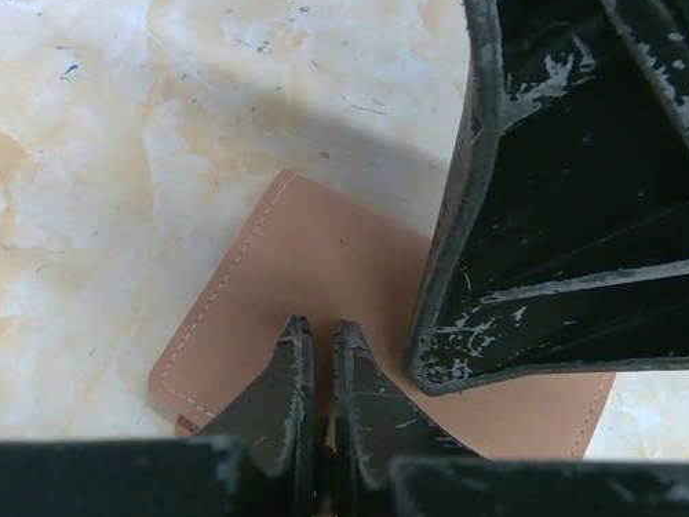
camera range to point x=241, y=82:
188 millimetres
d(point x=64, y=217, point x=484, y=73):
136 millimetres
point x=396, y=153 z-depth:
186 millimetres
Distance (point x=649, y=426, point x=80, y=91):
195 millimetres
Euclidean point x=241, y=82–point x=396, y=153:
54 millimetres
